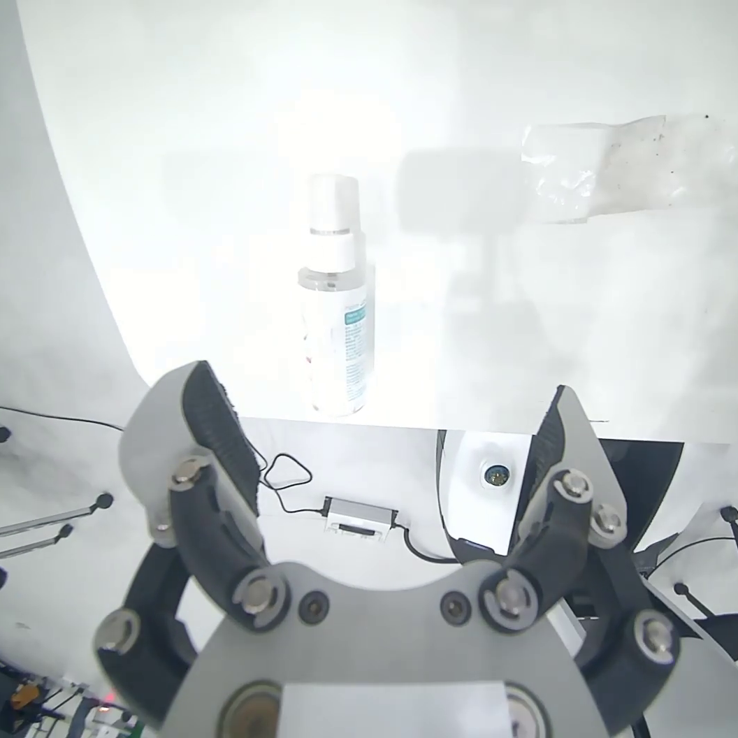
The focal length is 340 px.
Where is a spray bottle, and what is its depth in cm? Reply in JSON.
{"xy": [336, 300], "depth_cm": 18.4}
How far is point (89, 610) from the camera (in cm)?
202.2
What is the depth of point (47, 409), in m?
1.12
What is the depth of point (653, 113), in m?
0.16
